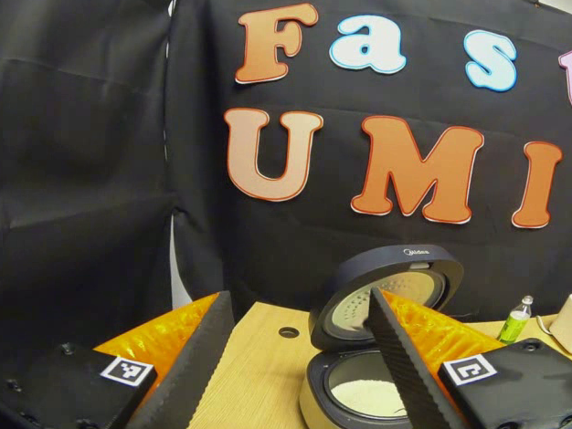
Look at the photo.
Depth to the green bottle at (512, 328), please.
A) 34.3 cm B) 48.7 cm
B)
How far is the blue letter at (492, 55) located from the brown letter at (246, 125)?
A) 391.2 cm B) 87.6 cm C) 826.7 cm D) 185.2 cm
B)
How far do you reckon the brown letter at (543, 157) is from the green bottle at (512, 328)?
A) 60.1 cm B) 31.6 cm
A)
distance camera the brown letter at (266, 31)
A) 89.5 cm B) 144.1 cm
A)
